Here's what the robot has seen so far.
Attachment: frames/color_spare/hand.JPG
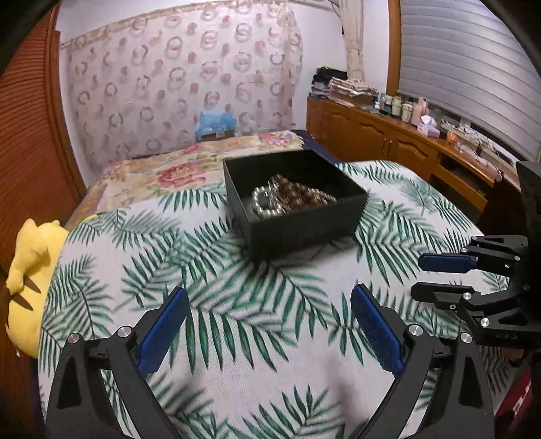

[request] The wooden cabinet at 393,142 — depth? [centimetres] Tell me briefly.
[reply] It's 114.2cm away.
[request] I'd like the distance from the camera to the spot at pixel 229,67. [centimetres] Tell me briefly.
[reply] Somewhere near 145.8cm.
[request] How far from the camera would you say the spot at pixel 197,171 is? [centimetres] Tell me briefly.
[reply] Approximately 98.1cm.
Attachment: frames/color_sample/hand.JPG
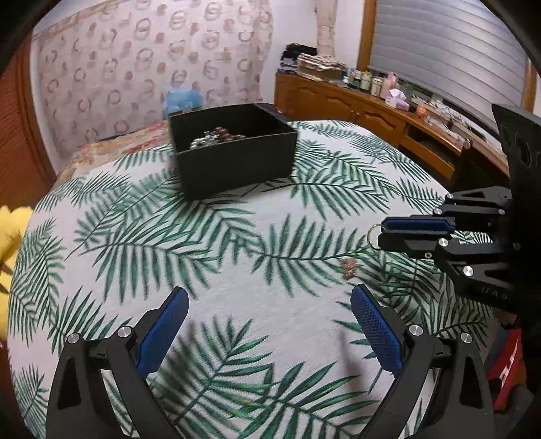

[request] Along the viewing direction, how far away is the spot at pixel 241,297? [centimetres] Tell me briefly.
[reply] I'd estimate 14.0cm.
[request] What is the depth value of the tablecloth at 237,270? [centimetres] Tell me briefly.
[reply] Around 15.4cm.
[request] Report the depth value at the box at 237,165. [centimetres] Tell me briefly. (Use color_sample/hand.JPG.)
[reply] Approximately 19.5cm.
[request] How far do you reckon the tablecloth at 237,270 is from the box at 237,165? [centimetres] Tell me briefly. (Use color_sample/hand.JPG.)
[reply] About 10.2cm apart.
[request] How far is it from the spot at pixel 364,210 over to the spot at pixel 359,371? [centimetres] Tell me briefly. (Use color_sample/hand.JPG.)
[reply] It's about 16.2cm.
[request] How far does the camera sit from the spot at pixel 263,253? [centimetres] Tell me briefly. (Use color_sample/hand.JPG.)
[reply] That's 16.6cm.
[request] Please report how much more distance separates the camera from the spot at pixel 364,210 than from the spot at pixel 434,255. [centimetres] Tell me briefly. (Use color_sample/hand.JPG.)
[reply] Close to 10.7cm.
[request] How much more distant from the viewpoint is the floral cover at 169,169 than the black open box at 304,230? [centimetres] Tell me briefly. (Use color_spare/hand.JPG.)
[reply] It's 83.2cm deeper.
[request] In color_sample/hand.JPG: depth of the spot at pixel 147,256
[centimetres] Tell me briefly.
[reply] I'd say 15.3cm.
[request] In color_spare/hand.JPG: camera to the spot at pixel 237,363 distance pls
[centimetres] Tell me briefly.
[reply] Roughly 13.2cm from the viewpoint.
